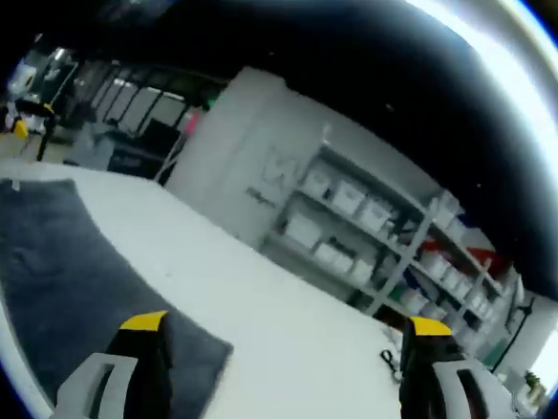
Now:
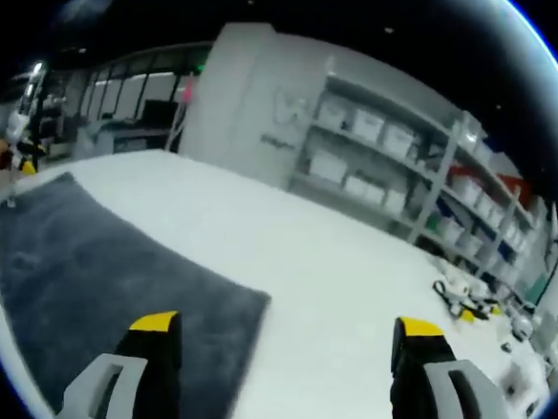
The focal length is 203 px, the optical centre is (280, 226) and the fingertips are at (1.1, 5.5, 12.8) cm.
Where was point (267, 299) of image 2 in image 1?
[230, 349]
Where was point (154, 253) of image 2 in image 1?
[138, 286]
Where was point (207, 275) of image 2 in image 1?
[181, 317]
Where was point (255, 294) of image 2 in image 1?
[220, 342]
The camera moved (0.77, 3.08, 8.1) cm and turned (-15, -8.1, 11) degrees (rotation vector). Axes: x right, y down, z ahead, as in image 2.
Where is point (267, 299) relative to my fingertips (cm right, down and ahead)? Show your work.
In image 1: (230, 349)
Lens distortion: too large to triangulate
Depth by eye ≈ 29.0 cm
Right of the camera ≈ -2.0 cm
Down from the camera ≈ 10.9 cm
From the fingertips = (right, down, depth) - fingertips = (-2.0, 10.9, 29.0) - (1.1, 5.5, 12.8) = (-3.1, 5.4, 16.2) cm
Would the fingertips close on that exact spot? no
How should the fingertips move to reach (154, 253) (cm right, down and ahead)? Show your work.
In image 1: (138, 286)
Lens distortion: too large to triangulate
Depth by eye ≈ 28.5 cm
Right of the camera ≈ -20.8 cm
Down from the camera ≈ 4.4 cm
From the fingertips = (right, down, depth) - fingertips = (-20.8, 4.4, 28.5) - (1.1, 5.5, 12.8) = (-21.9, -1.1, 15.7) cm
Would the fingertips close on that exact spot? no
